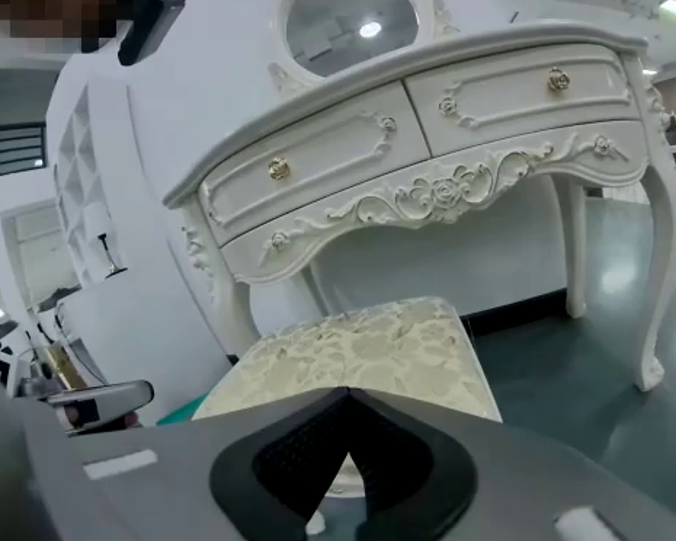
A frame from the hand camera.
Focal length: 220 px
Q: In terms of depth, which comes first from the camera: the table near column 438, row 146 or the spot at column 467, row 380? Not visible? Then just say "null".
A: the spot at column 467, row 380
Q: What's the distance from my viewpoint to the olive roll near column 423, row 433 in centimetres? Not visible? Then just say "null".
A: null
